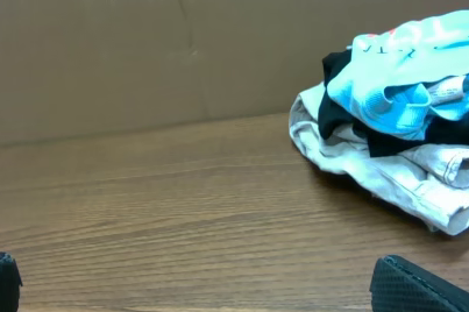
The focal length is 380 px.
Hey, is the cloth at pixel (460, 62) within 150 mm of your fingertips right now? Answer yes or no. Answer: no
